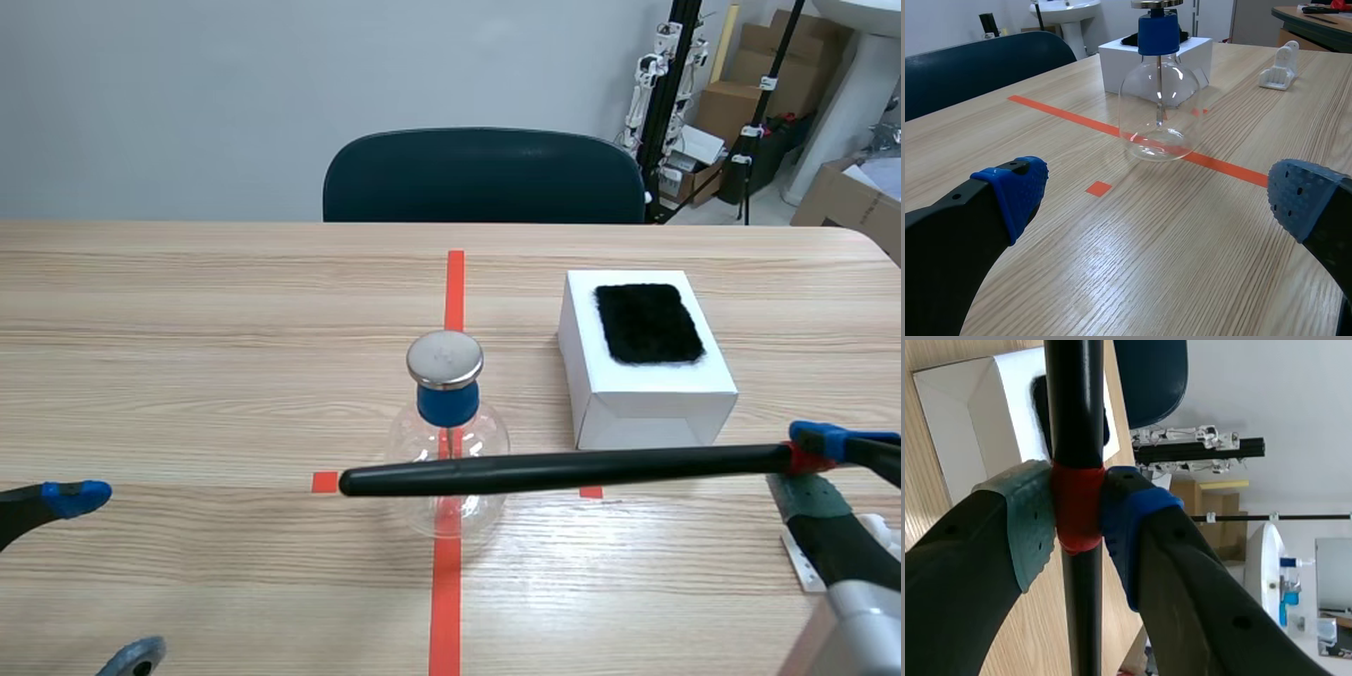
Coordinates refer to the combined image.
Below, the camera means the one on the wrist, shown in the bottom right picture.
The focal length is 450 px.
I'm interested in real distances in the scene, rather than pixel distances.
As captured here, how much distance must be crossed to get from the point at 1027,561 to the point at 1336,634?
279.4 centimetres

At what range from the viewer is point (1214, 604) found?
0.07 metres

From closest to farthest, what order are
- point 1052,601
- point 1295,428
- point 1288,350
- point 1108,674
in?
point 1052,601, point 1108,674, point 1288,350, point 1295,428

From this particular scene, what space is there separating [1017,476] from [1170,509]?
3.7cm

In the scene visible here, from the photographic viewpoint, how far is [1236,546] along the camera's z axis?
8.250 ft

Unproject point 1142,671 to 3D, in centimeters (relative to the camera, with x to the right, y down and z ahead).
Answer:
(6.4, 74.5, 209.8)

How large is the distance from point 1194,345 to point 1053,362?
1700 millimetres

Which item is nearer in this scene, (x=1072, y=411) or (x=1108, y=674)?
(x=1072, y=411)

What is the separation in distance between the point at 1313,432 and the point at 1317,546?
854mm

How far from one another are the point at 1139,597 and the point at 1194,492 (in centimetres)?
239.3

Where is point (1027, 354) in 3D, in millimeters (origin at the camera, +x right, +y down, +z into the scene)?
(-71, -109, 305)

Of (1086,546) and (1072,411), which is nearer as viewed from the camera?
(1072,411)

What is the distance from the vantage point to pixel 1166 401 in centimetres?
65.7

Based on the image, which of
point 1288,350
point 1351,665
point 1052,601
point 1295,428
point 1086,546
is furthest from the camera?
point 1351,665

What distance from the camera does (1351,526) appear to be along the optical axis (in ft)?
7.72

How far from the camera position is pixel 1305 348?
155.7cm

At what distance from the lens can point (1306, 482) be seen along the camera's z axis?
7.044ft

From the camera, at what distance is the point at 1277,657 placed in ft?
0.20

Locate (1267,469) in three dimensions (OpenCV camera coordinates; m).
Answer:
(0.660, -0.189, 2.116)

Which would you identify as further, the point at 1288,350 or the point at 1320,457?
the point at 1320,457

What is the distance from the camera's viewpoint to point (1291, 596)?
2.56 m

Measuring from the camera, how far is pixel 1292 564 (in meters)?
2.56

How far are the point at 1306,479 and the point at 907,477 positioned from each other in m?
2.08
